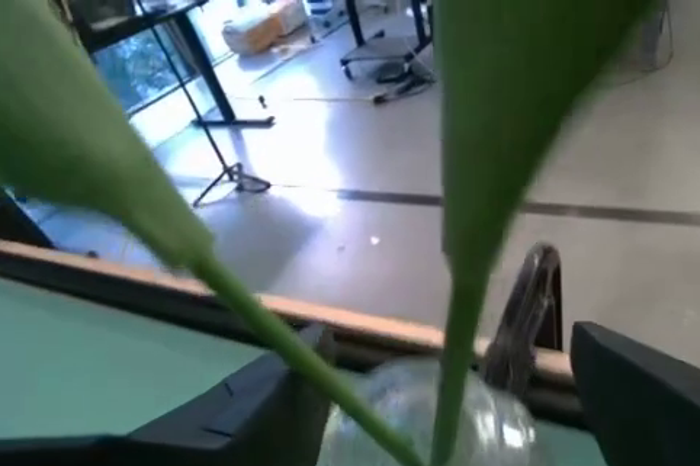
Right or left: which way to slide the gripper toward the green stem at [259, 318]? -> Left.
